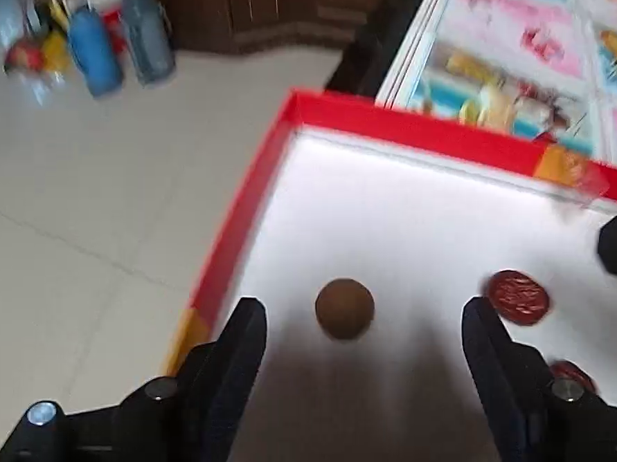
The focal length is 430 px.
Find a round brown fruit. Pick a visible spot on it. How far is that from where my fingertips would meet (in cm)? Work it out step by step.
Where the fingertips would meet: at (361, 311), depth ≈ 13.1 cm
Round brown fruit: at (344, 309), depth ≈ 14.0 cm
Forward = object depth − fingertip depth = 14.0 − 13.1 = 0.9 cm
Right of the fingertips ≈ -0.6 cm
Down from the fingertips ≈ 0.2 cm
Distance = √(forward² + right² + down²) = √(0.9² + (-0.6)² + 0.2²) = 1.1 cm
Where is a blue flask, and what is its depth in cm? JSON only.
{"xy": [93, 53], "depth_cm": 116.5}
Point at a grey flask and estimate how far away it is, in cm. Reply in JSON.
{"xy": [149, 36], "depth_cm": 121.3}
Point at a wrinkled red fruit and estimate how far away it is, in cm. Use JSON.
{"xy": [519, 295], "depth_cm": 15.1}
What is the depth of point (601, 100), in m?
0.273
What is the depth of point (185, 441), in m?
0.065
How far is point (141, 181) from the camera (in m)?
1.087
